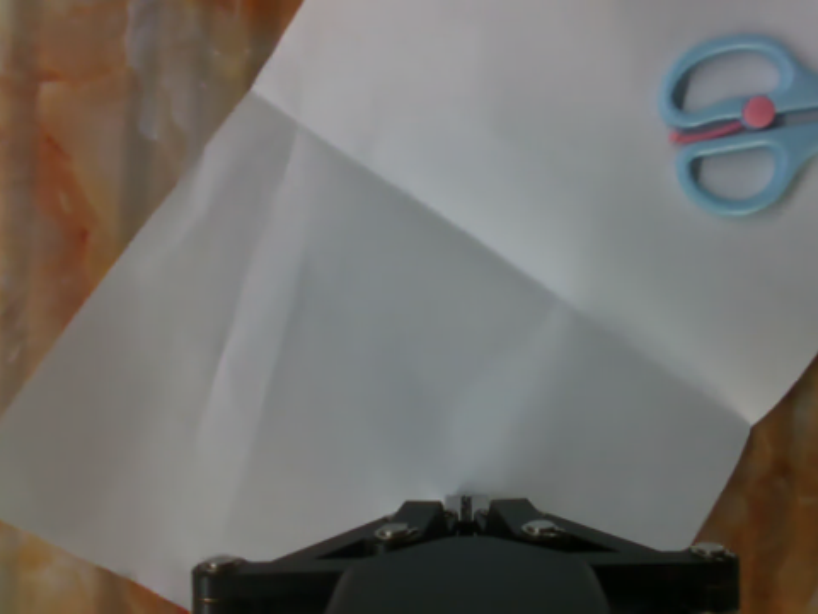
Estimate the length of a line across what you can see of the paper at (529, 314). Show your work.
Physical span ≈ 21.2 cm
Edges: (235, 113), (737, 457)
Span in the image = sqrt((737 - 235)^2 + (457 - 113)^2) = 609 px
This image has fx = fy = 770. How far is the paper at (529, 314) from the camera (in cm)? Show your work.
Distance = focal length * physical span / span in the image = 770 * 21.2 / 609 = 26.8 cm
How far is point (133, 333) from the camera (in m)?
0.27
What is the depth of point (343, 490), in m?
0.28
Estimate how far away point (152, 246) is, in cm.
26.7
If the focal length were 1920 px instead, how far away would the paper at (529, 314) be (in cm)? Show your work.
Distance = focal length * physical span / span in the image = 1920 * 21.2 / 609 = 66.8 cm
